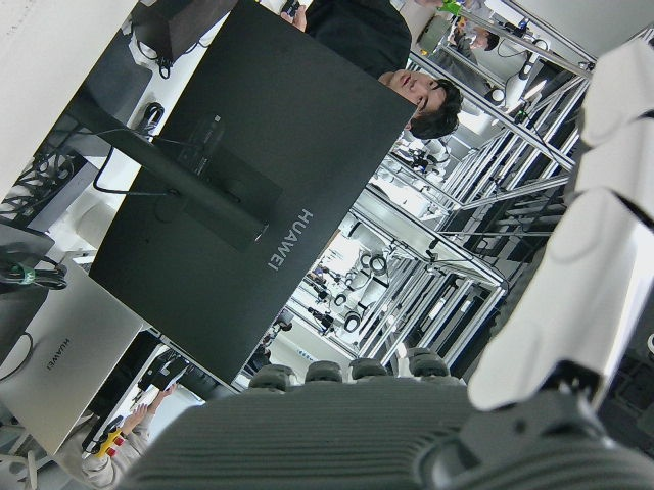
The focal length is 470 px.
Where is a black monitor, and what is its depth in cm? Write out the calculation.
Location: (308, 125)
Edges: (150, 322), (329, 51)
Apparent size = √((329 − 150)² + (322 − 51)²) = 325 px
Physical size ≈ 52.2 cm
Distance from the camera = focal length × physical size / apparent size = 470 × 52.2 / 325 = 75.5 cm
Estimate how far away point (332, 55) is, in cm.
68.6
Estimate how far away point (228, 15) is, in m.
0.716
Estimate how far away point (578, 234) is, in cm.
8.2
